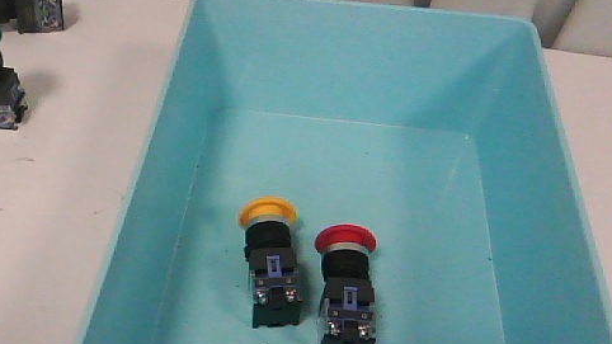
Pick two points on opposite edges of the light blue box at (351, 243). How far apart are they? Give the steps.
Physical size ≈ 23.2 cm
Edge pixels: (122, 214), (601, 276)
Size in the image = √((601 - 122)² + (276 - 214)²) = 483 px
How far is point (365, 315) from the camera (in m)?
0.351
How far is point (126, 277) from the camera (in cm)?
32.0
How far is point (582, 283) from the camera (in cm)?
30.9
